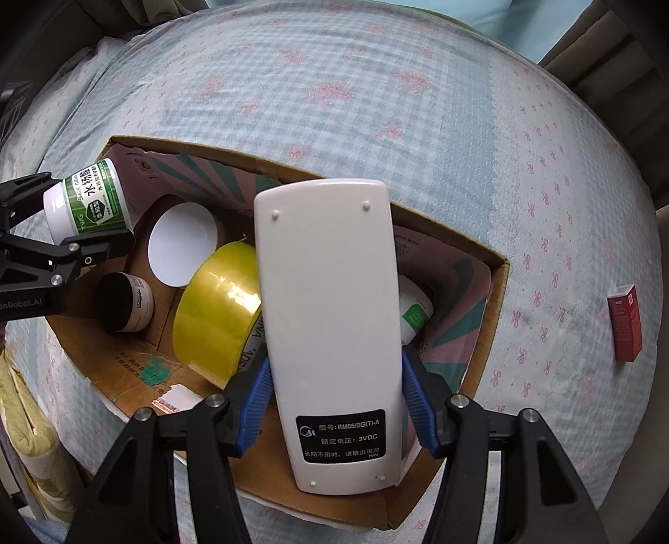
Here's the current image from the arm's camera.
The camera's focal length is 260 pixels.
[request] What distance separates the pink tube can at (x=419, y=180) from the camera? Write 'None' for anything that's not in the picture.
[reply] None
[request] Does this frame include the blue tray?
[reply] No
